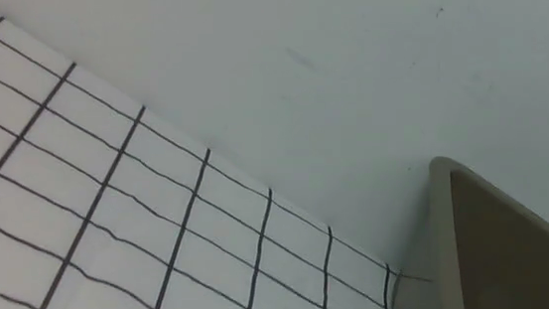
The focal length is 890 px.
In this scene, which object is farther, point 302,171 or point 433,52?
point 302,171

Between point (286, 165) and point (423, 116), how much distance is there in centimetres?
10.0

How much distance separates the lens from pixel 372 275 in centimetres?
61.0

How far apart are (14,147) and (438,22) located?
261 mm

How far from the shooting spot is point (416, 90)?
586mm

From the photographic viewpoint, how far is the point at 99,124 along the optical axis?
0.56m

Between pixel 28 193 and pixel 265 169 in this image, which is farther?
pixel 265 169

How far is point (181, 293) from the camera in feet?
1.55

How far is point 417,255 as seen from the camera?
0.59 m

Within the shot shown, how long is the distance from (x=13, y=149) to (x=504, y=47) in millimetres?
299

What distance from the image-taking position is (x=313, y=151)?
2.005 ft

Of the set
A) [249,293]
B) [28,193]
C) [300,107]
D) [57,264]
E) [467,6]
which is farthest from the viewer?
[300,107]

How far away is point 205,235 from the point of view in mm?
529

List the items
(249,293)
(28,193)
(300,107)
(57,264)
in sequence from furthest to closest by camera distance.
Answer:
(300,107)
(249,293)
(28,193)
(57,264)

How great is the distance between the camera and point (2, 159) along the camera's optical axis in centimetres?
47.9

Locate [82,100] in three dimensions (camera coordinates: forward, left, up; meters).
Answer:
(0.570, 0.114, 0.032)

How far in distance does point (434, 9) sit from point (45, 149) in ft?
0.81

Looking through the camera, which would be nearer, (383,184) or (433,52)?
(433,52)

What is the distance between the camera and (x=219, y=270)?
1.672 ft

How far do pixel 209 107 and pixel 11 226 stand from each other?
193mm

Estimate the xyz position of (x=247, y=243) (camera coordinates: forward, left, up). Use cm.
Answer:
(54.9, 1.6, -5.4)

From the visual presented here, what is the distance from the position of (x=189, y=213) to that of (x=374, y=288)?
0.466ft

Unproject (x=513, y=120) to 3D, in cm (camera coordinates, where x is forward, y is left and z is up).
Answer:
(58.7, -15.9, 2.3)
